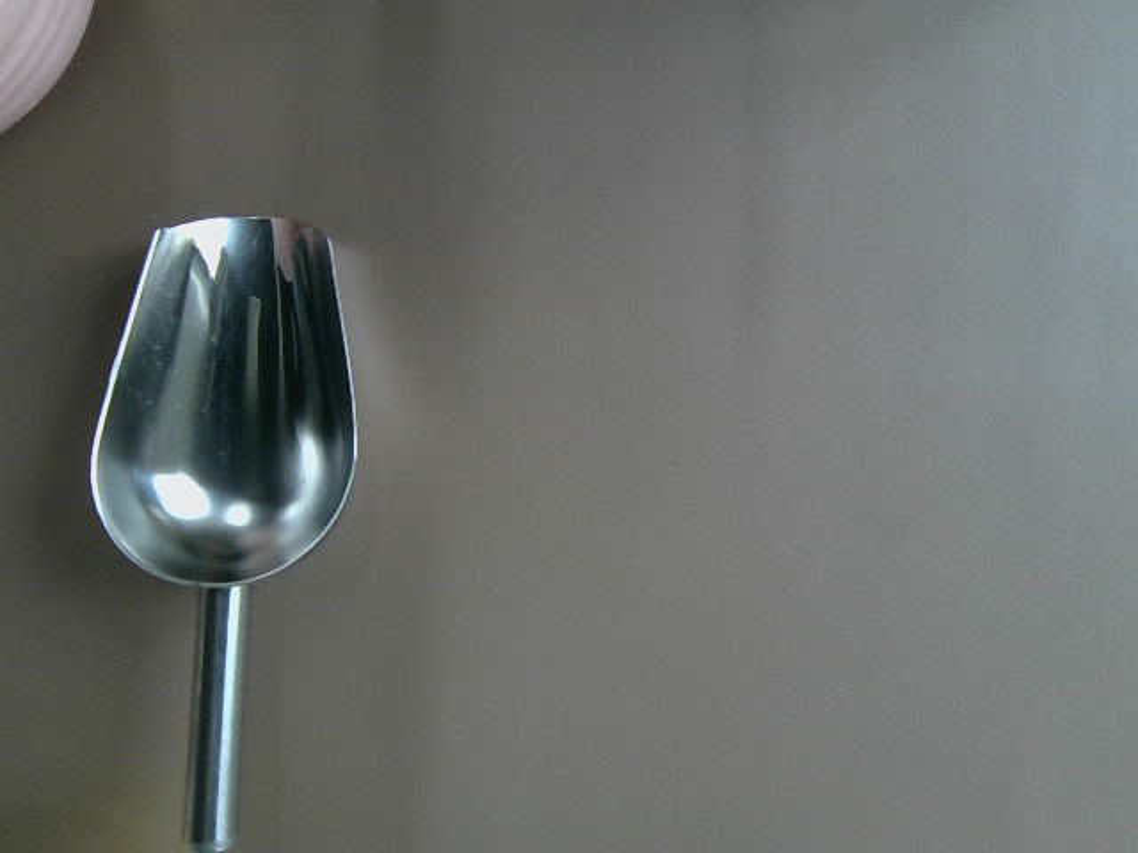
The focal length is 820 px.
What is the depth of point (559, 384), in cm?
34.5
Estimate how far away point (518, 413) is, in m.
0.345
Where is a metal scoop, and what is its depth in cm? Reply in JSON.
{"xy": [224, 429], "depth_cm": 32.1}
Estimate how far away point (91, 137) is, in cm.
33.8
